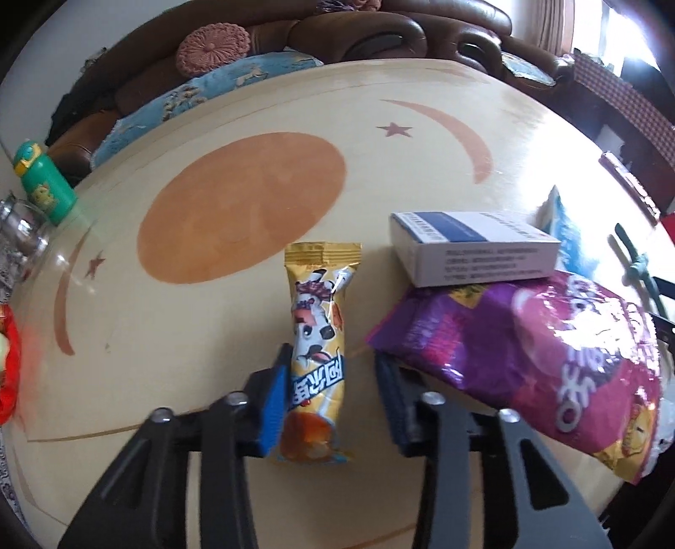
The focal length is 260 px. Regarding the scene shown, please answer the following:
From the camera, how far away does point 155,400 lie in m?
0.12

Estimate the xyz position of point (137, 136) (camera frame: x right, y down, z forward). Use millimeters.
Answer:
(-690, -520, 594)

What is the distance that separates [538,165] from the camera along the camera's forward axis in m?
0.20

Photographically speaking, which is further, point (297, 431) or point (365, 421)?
point (365, 421)

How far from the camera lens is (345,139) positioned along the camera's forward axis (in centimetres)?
23.3

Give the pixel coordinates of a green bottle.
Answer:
[42, 190]

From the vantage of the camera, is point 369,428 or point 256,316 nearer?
point 369,428

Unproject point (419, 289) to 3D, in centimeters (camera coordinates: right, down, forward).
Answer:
(4.0, 0.2, 11.8)

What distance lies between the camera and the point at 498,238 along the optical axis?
10.1cm

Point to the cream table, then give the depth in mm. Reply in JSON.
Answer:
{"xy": [177, 338], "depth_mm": 144}

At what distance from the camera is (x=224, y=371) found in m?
0.13

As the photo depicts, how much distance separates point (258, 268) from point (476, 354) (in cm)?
13.4

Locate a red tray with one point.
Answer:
(8,372)

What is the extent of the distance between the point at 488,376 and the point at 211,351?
143 mm

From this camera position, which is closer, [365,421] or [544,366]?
[544,366]

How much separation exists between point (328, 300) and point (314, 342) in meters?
0.02

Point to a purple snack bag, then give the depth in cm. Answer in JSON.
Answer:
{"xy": [548, 350], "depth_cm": 7.2}

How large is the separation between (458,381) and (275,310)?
10.5 centimetres

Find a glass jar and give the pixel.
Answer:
(16, 228)

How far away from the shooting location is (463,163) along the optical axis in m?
0.20

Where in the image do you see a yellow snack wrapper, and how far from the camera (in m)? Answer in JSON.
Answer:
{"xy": [319, 338], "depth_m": 0.104}

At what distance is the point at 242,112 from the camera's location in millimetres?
310

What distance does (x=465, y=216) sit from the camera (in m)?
0.14
